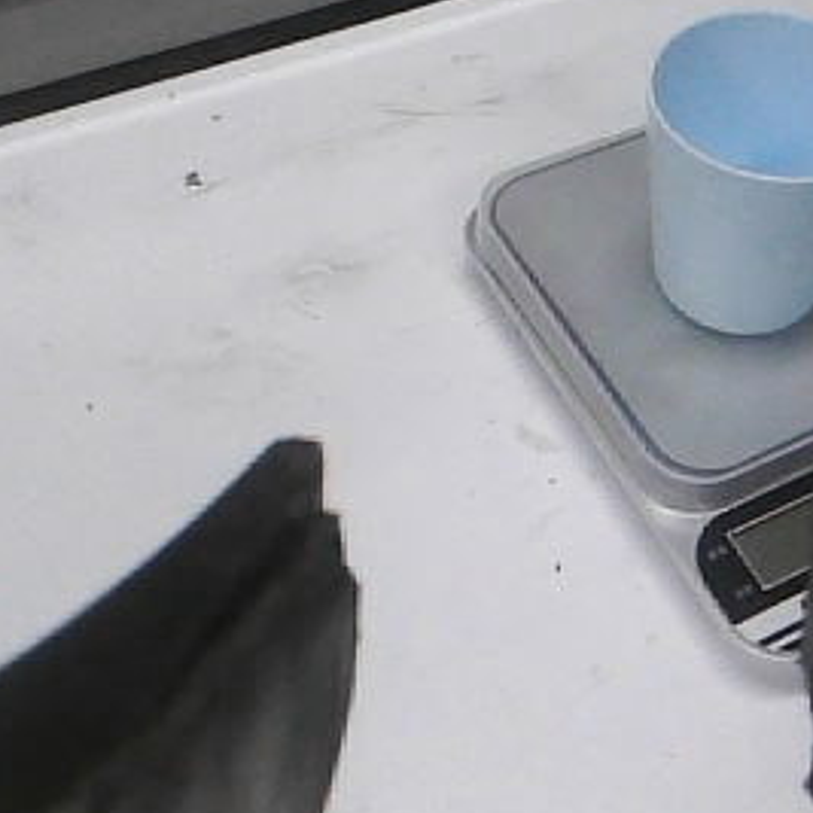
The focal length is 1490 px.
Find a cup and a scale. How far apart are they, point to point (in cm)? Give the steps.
Cup: at (774, 114), depth ≈ 47.8 cm
Scale: at (714, 427), depth ≈ 45.2 cm
Difference in the image plane ≈ 9.9 cm
Depth difference = 47.8 - 45.2 = 2.6 cm
Distance = √(difference in the image plane² + depth difference²) = √(9.9² + 2.6²) = 10.2 cm
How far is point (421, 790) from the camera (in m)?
0.404
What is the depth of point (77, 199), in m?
0.554
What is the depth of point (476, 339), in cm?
51.8
